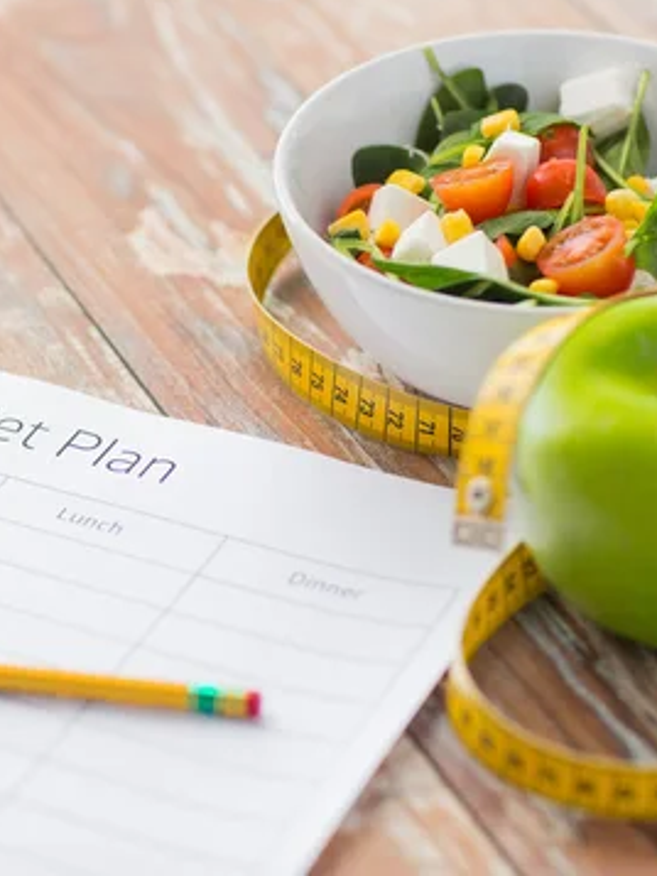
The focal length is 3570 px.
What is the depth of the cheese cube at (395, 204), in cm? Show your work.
Edge pixels: (368, 207), (430, 207)
Physical size: about 1.9 cm
Size in the image = 430 - 368 = 62 px
Distance from the camera = focal length * physical size / size in the image = 3570 * 1.9 / 62 = 109.4 cm
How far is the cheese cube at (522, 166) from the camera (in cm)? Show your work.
Edge pixels: (536, 137), (508, 209)
Physical size: about 2.4 cm
Size in the image = sqrt((536 - 508)^2 + (209 - 137)^2) = 77 px
Distance from the camera = focal length * physical size / size in the image = 3570 * 2.4 / 77 = 111.3 cm
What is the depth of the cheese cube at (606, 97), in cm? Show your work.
Edge pixels: (559, 91), (640, 91)
Physical size: about 2.6 cm
Size in the image = 640 - 559 = 81 px
Distance from the camera = focal length * physical size / size in the image = 3570 * 2.6 / 81 = 114.6 cm
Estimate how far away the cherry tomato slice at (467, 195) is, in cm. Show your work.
Edge pixels: (430, 184), (514, 184)
Physical size: about 2.6 cm
Size in the image = 514 - 430 = 84 px
Distance from the camera = focal length * physical size / size in the image = 3570 * 2.6 / 84 = 110.5 cm
